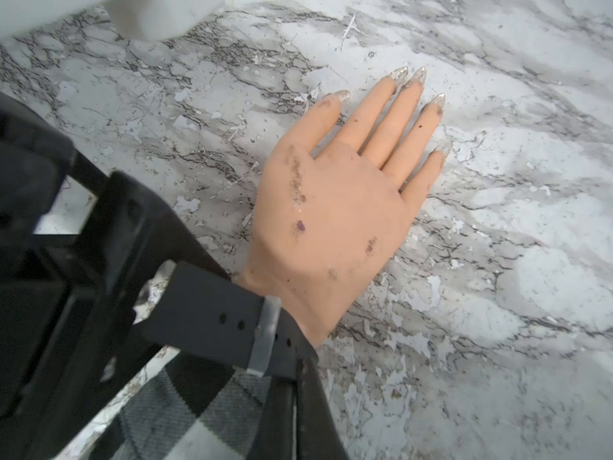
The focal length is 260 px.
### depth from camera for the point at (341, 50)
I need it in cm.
22.0 cm

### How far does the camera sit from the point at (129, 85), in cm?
18.3 cm

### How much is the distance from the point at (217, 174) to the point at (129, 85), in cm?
9.9 cm

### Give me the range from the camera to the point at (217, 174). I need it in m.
0.171 m

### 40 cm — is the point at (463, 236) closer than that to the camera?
yes

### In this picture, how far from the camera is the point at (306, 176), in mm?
130 mm

